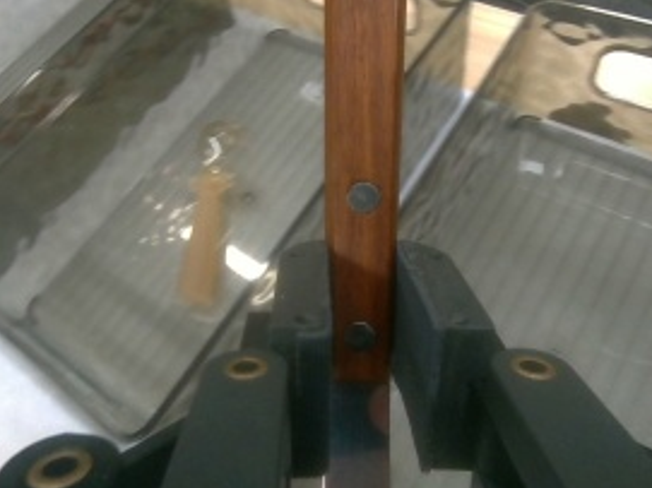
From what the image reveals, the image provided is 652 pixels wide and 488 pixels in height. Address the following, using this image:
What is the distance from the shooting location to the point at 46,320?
0.29 metres

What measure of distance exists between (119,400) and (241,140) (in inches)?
6.70

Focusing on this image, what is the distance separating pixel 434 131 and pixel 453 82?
1.11 inches

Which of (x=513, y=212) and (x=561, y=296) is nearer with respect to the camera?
(x=561, y=296)

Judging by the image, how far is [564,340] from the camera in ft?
0.80

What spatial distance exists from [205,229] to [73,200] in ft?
0.25

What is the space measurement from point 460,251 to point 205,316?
0.457 feet

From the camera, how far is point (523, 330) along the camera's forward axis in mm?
249

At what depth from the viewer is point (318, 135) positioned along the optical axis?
1.070 ft

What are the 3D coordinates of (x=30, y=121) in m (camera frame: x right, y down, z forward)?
(-0.164, -0.068, 0.286)

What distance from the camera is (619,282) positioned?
0.25m

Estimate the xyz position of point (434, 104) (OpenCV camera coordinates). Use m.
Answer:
(0.058, -0.075, 0.284)

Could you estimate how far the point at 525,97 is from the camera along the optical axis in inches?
11.56

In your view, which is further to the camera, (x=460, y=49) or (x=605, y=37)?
(x=460, y=49)

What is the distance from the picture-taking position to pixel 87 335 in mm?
286

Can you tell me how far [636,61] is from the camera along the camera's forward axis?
247mm

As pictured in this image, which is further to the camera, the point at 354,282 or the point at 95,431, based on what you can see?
the point at 95,431
